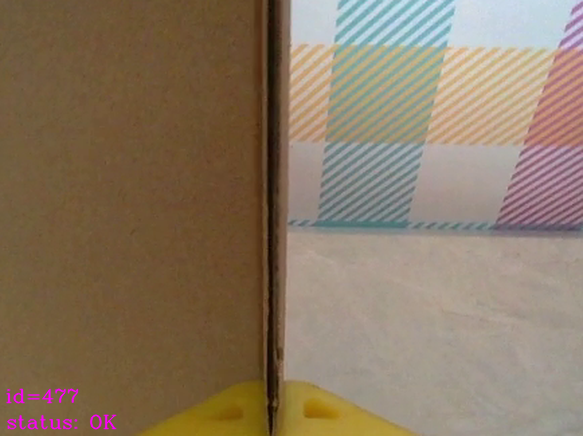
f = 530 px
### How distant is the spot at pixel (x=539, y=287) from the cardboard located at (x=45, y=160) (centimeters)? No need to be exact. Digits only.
43

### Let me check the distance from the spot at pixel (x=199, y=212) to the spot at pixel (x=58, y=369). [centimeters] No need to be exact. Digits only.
6

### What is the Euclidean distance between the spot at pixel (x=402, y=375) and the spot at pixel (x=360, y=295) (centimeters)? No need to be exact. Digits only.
8

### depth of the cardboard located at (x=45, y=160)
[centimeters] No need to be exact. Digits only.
12

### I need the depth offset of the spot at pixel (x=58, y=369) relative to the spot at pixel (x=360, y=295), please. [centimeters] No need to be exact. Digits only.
-29

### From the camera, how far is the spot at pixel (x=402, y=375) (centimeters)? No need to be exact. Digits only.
38

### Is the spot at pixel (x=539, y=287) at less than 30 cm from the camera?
Nope.

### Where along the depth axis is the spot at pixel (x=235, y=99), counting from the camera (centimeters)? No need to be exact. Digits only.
11

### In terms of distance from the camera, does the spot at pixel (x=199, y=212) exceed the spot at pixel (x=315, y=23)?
Nope.

